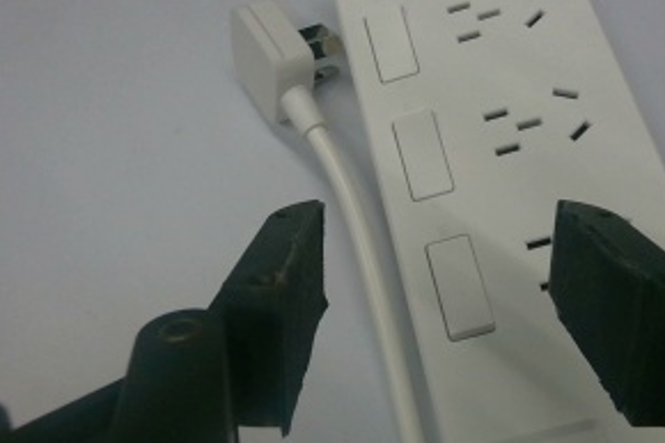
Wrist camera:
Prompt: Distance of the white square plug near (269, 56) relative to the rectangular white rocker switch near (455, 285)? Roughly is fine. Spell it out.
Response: ten centimetres

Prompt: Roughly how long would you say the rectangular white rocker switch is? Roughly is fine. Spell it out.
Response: three centimetres

